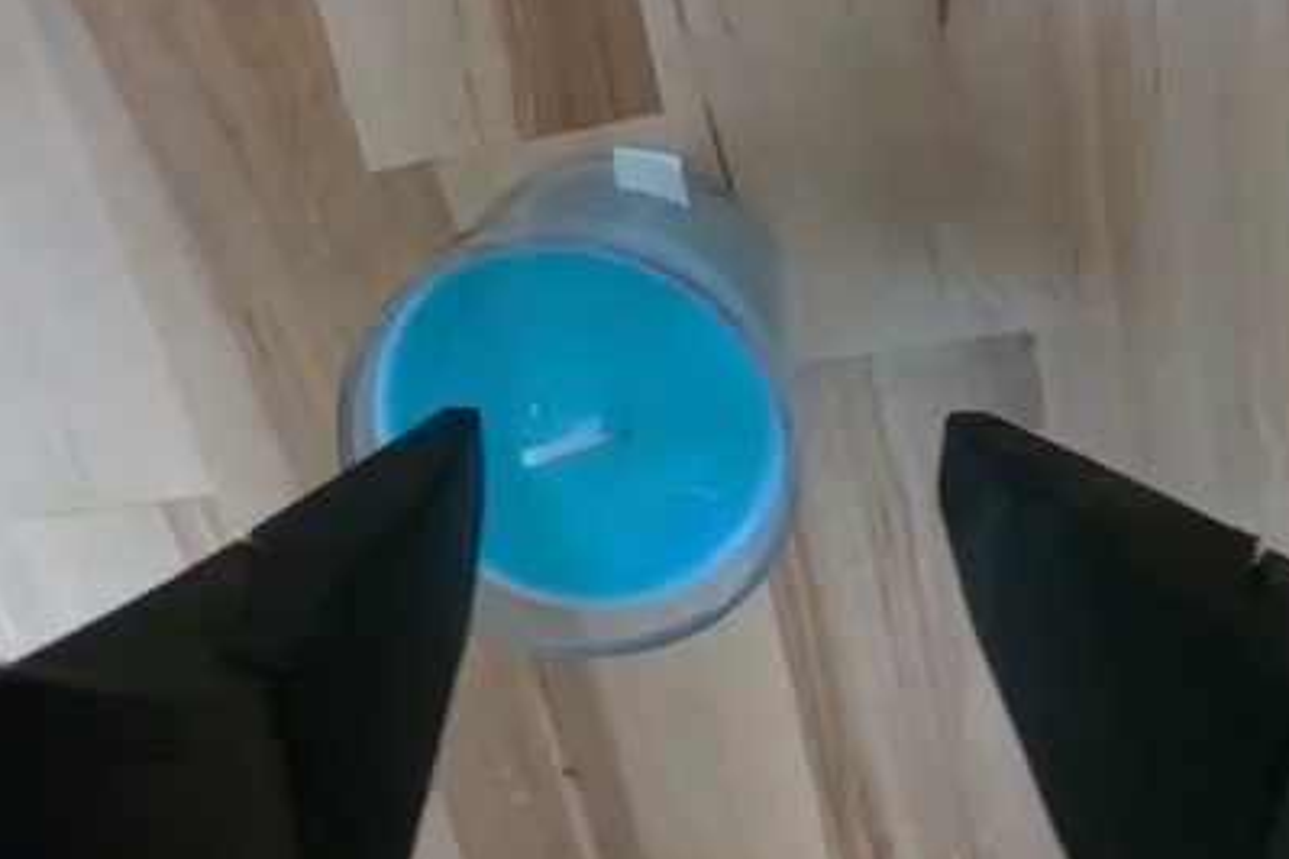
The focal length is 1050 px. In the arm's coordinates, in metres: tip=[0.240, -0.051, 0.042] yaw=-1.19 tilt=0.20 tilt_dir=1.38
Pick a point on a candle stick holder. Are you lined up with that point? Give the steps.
Candle stick holder: pixel (589, 321)
Spot straight below the gripper: (724, 451)
Error right in the picture ≈ -0.015 m
Error up in the picture ≈ 0.016 m
Picture right, in the arm's axes = (cos(yaw), sin(yaw)) = (cos(-1.19), sin(-1.19)) = (0.372, -0.928)
Picture up, in the arm's axes = (-sin(yaw), cos(yaw)) = (0.928, 0.372)
Move = error right × picture right + error up × picture up = -0.015 × (0.372, -0.928) + 0.016 × (0.928, 0.372) = (0.009, 0.020) m
Target = tip + move = (0.240, -0.051) + (0.009, 0.020) = (0.249, -0.031) m
Length of the move = √(0.009² + 0.020²) = 0.022 m
Lined up (within 0.02 m)? 0.022 ≥ 0.02, so no
